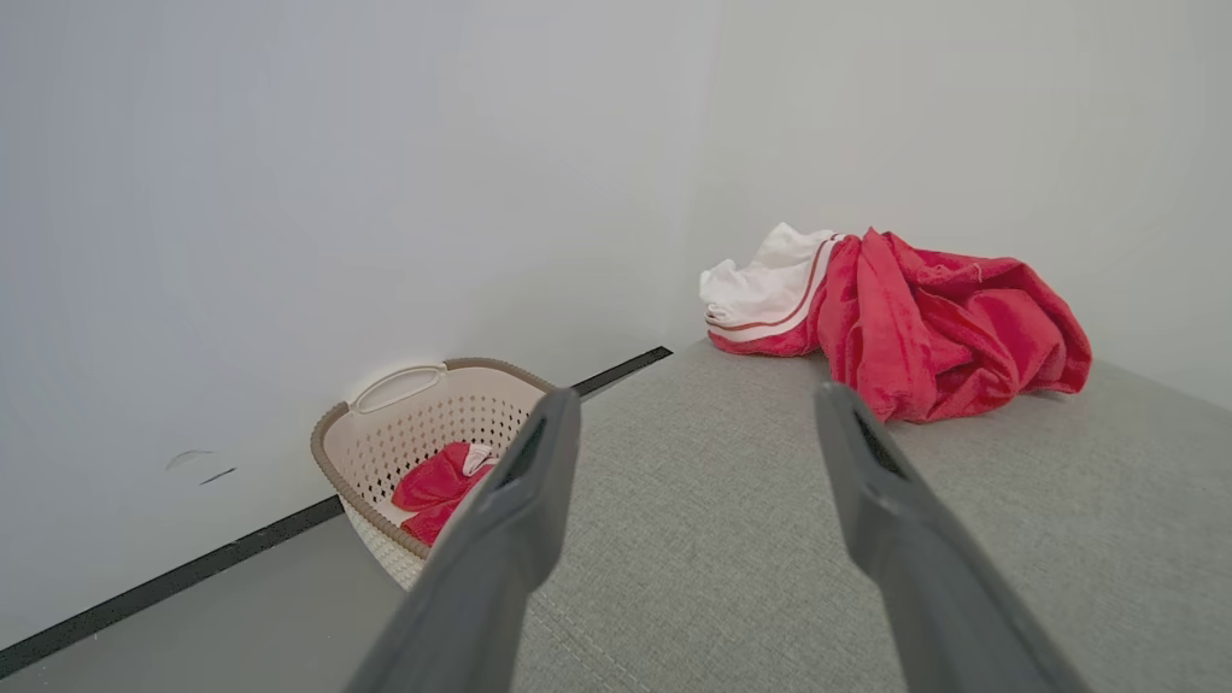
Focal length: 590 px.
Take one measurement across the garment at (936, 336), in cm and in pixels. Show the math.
Actual size ~ 27.9 cm
Edges: (700, 286), (1088, 369)
Size in pixels = sqrt((1088 - 700)**2 + (369 - 286)**2) = 397 px
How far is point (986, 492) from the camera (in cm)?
32.2
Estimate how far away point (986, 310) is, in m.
0.391
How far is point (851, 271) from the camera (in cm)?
40.1
